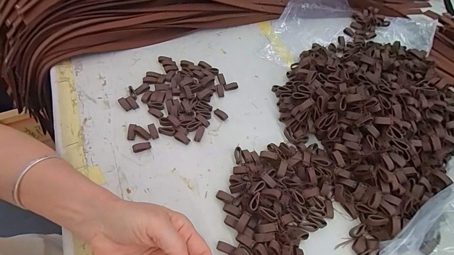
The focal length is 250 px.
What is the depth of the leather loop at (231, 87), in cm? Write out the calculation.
Endpoints: (224, 88), (237, 84)
Real span: about 2.4 cm
Apparent span = sqrt((237 - 224)^2 + (88 - 84)^2) = 14 px
Depth = focal length * real span / apparent span = 250 * 2.4 / 14 = 42.9 cm
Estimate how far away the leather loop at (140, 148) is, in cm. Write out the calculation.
Endpoints: (132, 149), (150, 144)
Real span: about 2.6 cm
Apparent span = sqrt((150 - 132)^2 + (149 - 144)^2) = 19 px
Depth = focal length * real span / apparent span = 250 * 2.6 / 19 = 34.2 cm
